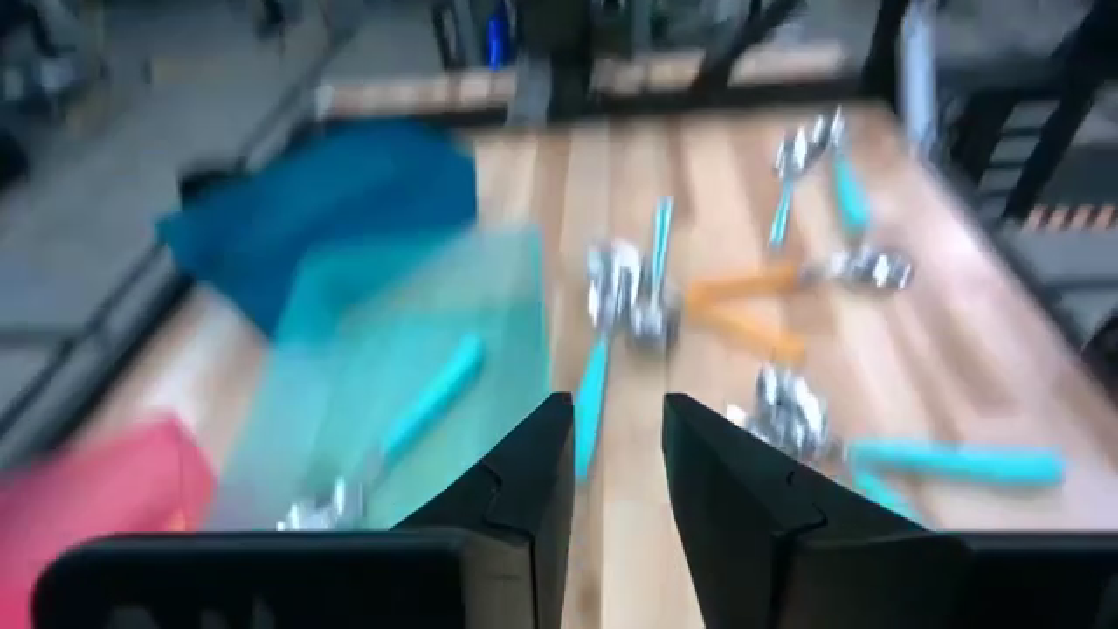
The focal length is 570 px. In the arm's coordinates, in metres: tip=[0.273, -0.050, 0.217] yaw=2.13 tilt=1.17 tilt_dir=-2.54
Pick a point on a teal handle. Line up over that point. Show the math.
Teal handle: at (1003, 465)
Going straight down, the gripper lands: below the picture
Error right in the picture ≈ 0.223 m
Error up in the picture ≈ 0.113 m
Picture right, in the arm's axes = (cos(yaw), sin(yaw)) = (cos(2.13), sin(2.13)) = (-0.531, 0.848)
Picture up, in the arm's axes = (-sin(yaw), cos(yaw)) = (-0.848, -0.531)
Move = error right × picture right + error up × picture up = 0.223 × (-0.531, 0.848) + 0.113 × (-0.848, -0.531) = (-0.214, 0.129) m
Goal = tip + move = (0.273, -0.050) + (-0.214, 0.129) = (0.059, 0.079) m
Distance to move = √((-0.214)² + 0.129²) = 0.250 m
Lined up before the move (within 0.02 m)? 0.250 ≥ 0.02, so no
